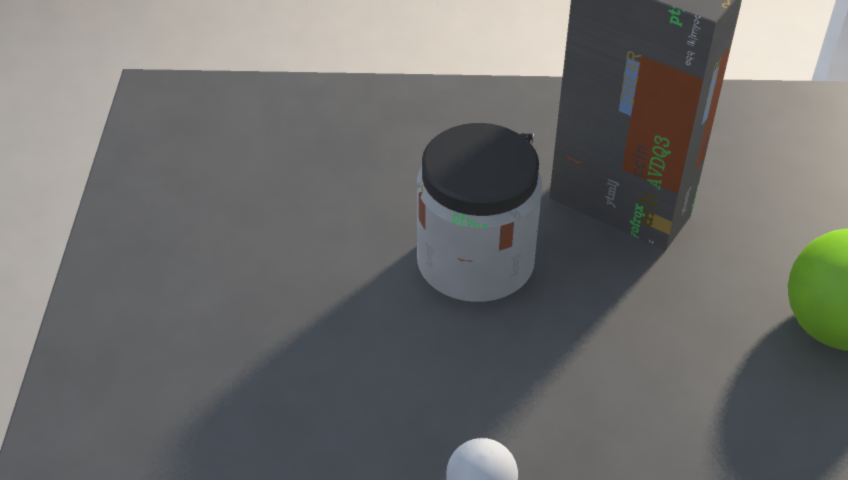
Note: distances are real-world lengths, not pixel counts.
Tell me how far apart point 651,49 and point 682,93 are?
1.30 inches

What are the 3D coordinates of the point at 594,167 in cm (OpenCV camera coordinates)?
(11.4, -4.9, 79.0)

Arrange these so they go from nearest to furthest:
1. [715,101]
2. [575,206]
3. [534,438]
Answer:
[534,438] < [715,101] < [575,206]

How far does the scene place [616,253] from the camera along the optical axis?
799mm

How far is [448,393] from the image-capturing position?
2.359 feet

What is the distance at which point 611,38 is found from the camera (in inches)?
28.10

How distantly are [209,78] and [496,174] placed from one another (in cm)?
31.3

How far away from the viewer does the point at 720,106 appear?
2.971ft

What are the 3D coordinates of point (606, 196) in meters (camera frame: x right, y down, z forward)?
(0.124, -0.030, 0.801)

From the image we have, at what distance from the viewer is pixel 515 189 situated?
2.317 feet

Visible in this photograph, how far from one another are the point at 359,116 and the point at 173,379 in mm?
269

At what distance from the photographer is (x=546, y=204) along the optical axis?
83.2 centimetres

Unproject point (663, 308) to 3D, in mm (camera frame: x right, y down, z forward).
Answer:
(155, 44, 766)

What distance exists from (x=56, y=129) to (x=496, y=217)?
4.335 feet

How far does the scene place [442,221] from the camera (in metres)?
0.719

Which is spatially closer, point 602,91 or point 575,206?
point 602,91

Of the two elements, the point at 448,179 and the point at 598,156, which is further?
the point at 598,156

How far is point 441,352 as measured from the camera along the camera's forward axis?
741 mm

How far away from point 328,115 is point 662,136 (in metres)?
0.274

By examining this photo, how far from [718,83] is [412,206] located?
0.746 ft

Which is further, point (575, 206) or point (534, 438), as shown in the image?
point (575, 206)

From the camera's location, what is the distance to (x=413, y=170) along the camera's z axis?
0.856 meters

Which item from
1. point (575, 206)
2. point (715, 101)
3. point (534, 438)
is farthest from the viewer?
point (575, 206)
